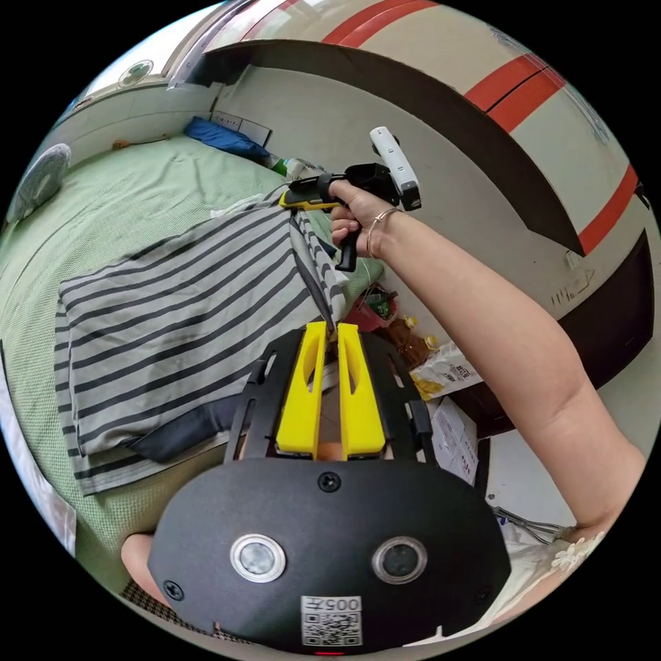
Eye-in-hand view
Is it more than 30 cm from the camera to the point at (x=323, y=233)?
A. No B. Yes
B.

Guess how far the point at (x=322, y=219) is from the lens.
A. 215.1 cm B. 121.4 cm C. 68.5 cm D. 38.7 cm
C.

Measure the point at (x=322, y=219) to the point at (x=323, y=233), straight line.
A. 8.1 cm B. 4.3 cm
A.

